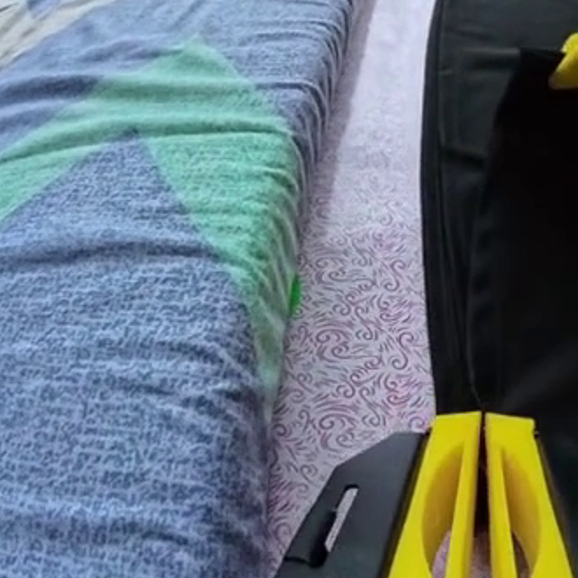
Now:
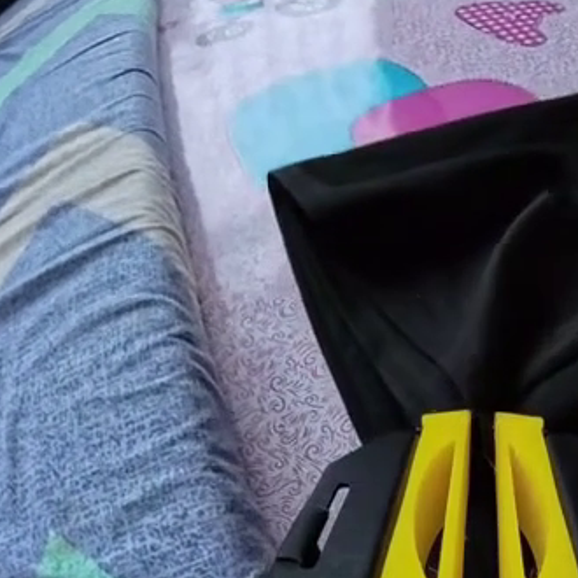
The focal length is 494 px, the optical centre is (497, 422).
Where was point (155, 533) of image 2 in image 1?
[269, 48]
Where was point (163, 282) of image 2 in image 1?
out of view
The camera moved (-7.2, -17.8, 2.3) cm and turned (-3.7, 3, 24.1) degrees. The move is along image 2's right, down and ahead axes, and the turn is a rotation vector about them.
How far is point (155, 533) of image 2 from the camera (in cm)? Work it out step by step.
In image 1: (269, 48)
Lens distortion: too large to triangulate
Estimated depth: about 15.3 cm
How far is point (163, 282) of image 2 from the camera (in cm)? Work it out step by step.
In image 1: out of view, so can't triangulate
Estimated depth: about 19.0 cm
